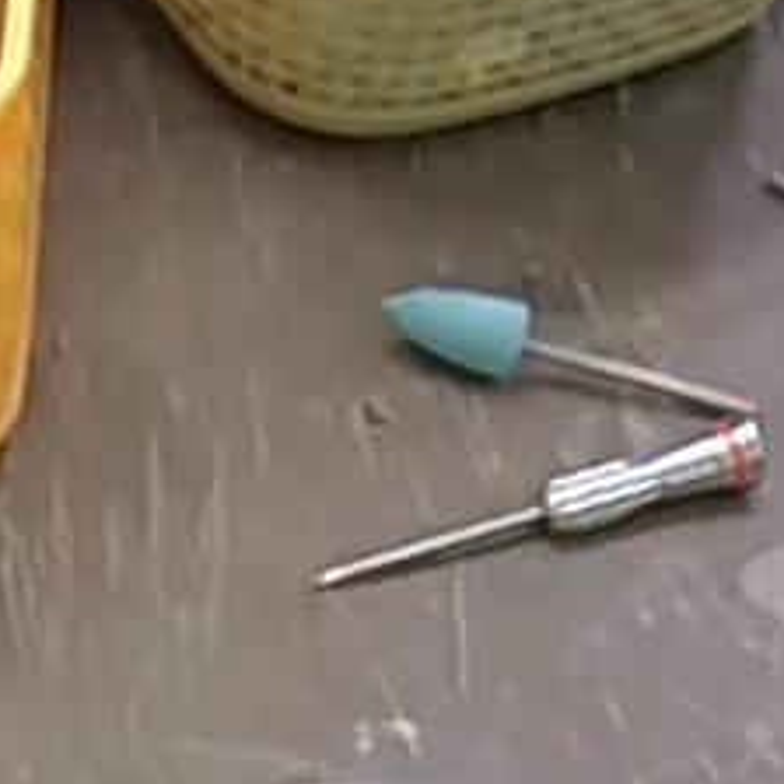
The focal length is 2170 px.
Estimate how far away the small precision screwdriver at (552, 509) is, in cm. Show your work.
Opposite edges: (313, 589), (764, 450)
True size across the line of sight ≈ 5.9 cm
Apparent size = √((764 − 313)² + (589 − 450)²) = 472 px
Distance from the camera = focal length × true size / apparent size = 2170 × 5.9 / 472 = 27.1 cm
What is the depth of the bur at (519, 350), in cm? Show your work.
Opposite edges: (396, 340), (741, 398)
True size across the line of sight ≈ 4.6 cm
Apparent size = √((741 − 396)² + (398 − 340)²) = 350 px
Distance from the camera = focal length × true size / apparent size = 2170 × 4.6 / 350 = 28.5 cm
